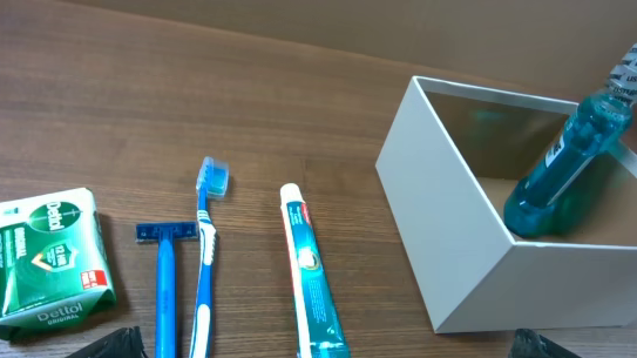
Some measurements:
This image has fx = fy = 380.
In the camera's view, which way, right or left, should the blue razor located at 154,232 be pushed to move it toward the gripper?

right

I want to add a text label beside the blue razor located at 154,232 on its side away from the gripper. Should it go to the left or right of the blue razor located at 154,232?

left

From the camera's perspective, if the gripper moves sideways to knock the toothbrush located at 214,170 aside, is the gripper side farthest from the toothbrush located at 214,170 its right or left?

right

